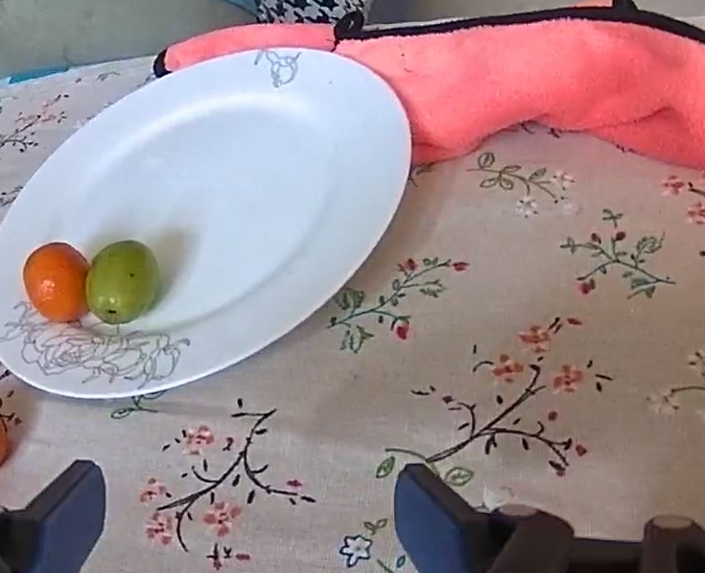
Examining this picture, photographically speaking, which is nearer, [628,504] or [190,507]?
[628,504]

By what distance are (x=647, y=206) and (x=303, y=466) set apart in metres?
0.17

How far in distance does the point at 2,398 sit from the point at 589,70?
0.28 m

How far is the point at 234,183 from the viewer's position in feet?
1.05

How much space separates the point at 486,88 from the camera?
0.29 metres

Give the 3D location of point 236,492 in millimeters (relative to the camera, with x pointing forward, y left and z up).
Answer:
(221, 36, -66)

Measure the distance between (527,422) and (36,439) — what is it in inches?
7.06

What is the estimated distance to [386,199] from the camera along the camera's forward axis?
26.7 cm

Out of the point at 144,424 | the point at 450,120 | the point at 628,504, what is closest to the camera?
the point at 628,504

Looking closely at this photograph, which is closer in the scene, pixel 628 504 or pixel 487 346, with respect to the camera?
pixel 628 504

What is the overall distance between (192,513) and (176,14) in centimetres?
34.6

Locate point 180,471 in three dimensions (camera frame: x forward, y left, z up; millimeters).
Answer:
(229, 57, -62)

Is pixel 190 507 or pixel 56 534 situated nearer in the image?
pixel 56 534

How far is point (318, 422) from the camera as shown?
23.3cm

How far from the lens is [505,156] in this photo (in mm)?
308

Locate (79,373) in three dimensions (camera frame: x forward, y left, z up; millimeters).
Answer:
(255, 103, -33)

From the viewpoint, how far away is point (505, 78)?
28.1cm

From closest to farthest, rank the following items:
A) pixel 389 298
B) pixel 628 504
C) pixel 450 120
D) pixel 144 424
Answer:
1. pixel 628 504
2. pixel 144 424
3. pixel 389 298
4. pixel 450 120

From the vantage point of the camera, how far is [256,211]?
303 millimetres

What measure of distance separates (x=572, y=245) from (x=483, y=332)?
2.07 inches

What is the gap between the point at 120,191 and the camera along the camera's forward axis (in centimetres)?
33.8

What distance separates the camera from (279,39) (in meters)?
0.37

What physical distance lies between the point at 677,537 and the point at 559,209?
21.1cm
